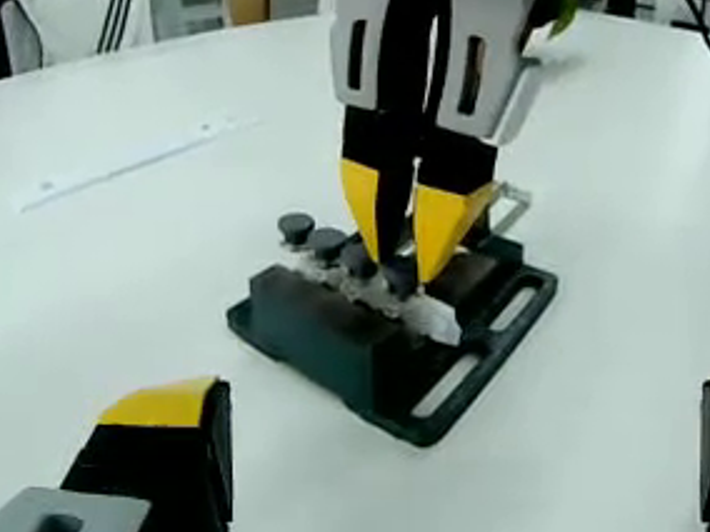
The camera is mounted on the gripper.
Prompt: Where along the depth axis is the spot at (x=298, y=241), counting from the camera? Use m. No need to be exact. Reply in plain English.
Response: The depth at the spot at (x=298, y=241) is 0.26 metres.

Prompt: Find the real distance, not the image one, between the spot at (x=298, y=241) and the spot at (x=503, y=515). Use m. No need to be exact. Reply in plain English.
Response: In the real scene, the spot at (x=298, y=241) and the spot at (x=503, y=515) are separated by 0.16 metres, point to point.

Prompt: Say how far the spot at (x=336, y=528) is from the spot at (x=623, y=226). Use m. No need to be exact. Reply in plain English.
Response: The spot at (x=623, y=226) lies at a distance from the spot at (x=336, y=528) of about 0.31 metres.

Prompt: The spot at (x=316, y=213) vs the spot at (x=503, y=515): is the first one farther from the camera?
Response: Yes.

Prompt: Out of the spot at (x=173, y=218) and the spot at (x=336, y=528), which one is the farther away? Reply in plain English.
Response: Between the spot at (x=173, y=218) and the spot at (x=336, y=528), the object deeper in the scene is the spot at (x=173, y=218).

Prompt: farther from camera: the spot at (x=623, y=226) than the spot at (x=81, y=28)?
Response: No.

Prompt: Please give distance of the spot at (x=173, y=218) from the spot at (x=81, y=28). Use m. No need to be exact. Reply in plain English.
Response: The spot at (x=173, y=218) and the spot at (x=81, y=28) sit about 0.84 metres from each other.

